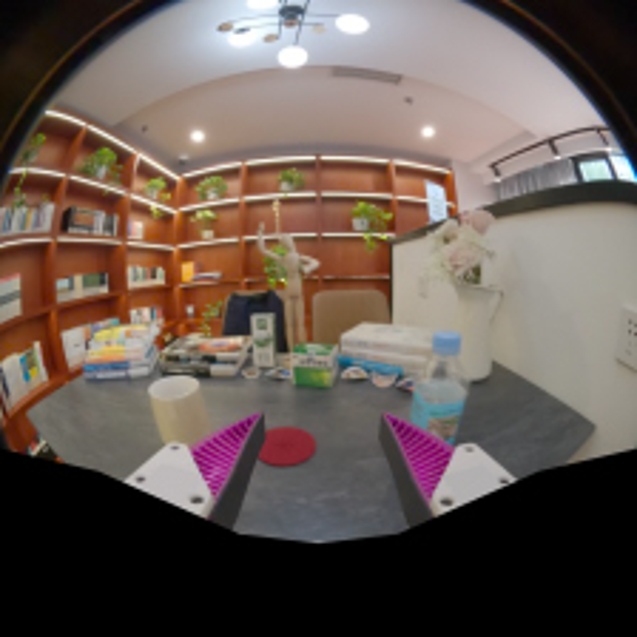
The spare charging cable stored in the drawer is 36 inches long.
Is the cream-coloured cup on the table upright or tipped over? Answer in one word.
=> Upright
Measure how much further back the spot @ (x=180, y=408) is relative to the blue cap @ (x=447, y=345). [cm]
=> 4.5
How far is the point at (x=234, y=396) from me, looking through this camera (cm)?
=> 45.7
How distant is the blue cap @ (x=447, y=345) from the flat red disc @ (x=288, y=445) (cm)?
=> 24.5
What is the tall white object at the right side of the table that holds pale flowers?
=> A white vase
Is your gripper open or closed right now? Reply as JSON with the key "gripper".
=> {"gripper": "open"}
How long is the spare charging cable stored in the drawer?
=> The spare charging cable is 36 inches long.
